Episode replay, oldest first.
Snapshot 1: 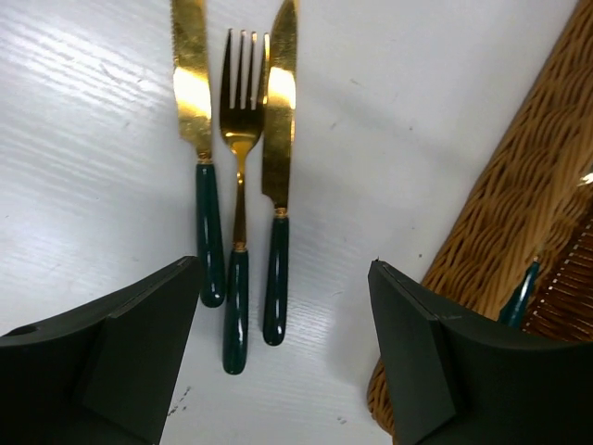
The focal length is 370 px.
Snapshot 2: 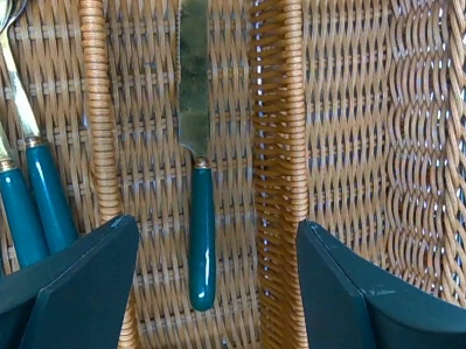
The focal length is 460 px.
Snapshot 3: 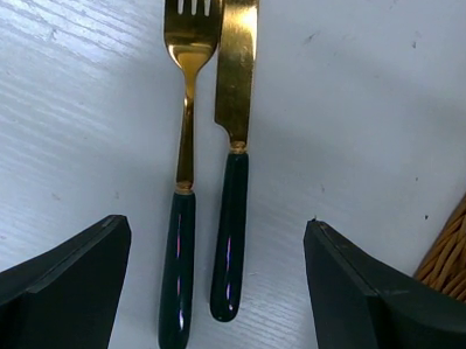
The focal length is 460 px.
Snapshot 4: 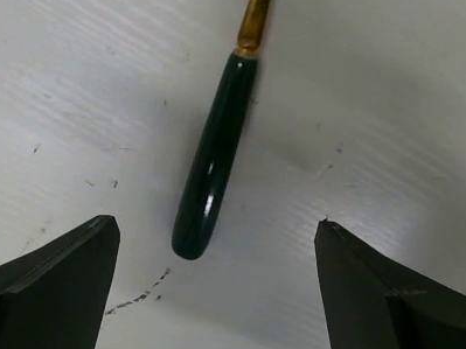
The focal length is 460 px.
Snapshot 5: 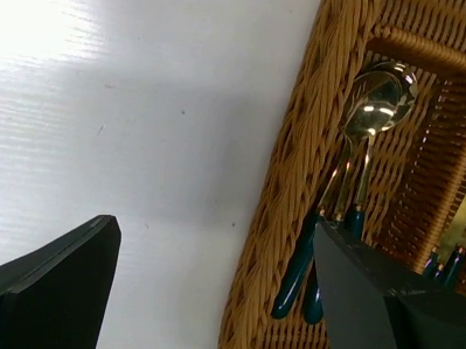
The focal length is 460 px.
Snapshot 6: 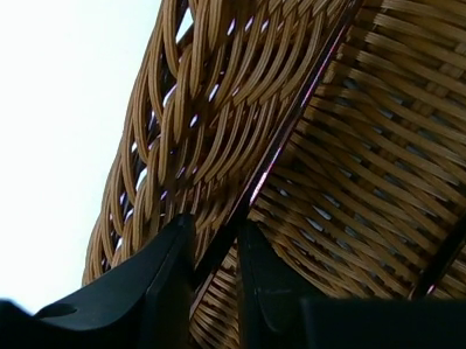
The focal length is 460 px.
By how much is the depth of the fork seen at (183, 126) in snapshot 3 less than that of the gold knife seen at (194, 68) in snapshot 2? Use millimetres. 33 millimetres
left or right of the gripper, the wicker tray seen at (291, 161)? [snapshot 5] right
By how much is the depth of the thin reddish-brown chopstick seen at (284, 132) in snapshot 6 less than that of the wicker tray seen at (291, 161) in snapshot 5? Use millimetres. 119 millimetres
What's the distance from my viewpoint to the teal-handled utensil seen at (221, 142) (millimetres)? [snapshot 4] ~157 millimetres
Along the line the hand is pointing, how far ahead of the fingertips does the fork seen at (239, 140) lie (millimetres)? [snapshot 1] ~75 millimetres
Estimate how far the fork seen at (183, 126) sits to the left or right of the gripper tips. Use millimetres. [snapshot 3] 15 millimetres left
